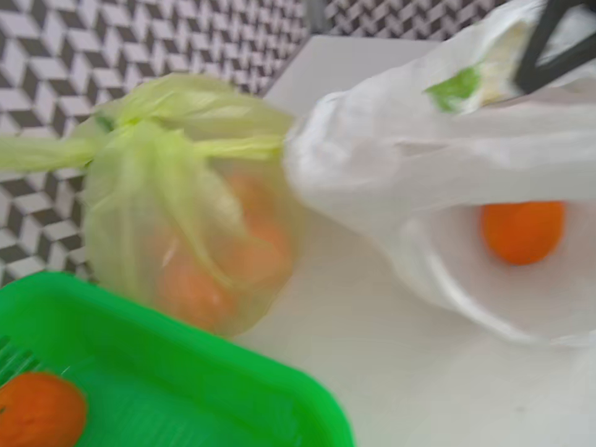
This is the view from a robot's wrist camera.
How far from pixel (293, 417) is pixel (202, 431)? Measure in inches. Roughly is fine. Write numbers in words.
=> Four inches
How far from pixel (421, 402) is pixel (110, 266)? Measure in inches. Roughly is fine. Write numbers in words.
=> Eleven inches
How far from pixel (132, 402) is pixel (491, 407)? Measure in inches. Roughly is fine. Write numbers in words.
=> Twelve inches
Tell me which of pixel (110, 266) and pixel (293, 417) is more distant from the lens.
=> Pixel (110, 266)
